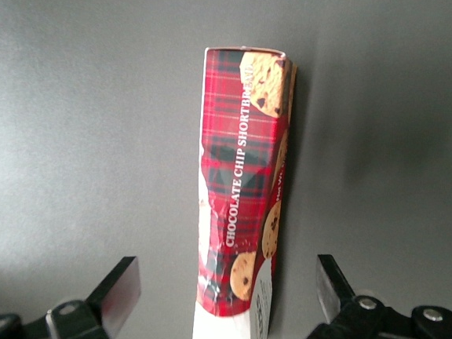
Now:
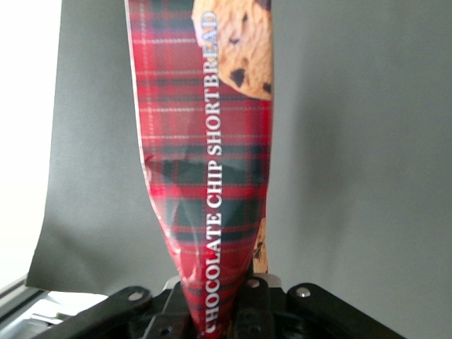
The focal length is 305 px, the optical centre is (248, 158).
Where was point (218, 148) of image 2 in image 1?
moved
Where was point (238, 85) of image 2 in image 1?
moved
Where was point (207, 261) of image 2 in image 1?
moved
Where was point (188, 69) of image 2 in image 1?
moved
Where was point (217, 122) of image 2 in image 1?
moved
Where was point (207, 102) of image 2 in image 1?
moved
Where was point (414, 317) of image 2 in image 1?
out of view
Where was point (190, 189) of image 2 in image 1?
moved
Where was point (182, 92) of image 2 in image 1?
moved
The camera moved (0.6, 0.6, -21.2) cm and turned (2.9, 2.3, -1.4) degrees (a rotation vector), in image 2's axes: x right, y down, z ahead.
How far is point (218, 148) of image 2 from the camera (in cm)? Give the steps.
In image 1: it moved, so can't triangulate
Depth by eye ≈ 9.5 cm
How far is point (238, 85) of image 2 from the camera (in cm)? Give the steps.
In image 1: it moved, so can't triangulate
Depth by eye ≈ 9.2 cm
